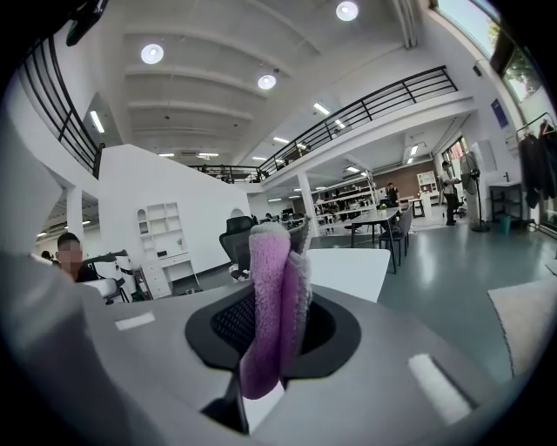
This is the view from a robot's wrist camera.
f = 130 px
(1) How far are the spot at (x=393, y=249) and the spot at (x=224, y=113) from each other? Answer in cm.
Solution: I get 737.7 centimeters.
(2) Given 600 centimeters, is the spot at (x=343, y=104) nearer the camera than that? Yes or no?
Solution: Yes
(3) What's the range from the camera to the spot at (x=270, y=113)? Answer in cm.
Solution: Maybe 517.9 centimeters.
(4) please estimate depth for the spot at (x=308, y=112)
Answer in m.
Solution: The depth is 5.211 meters.
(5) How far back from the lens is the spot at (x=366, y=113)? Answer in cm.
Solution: Looks like 265.8 centimeters.
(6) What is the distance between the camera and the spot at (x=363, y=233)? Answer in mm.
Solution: It's 3867 millimeters away.
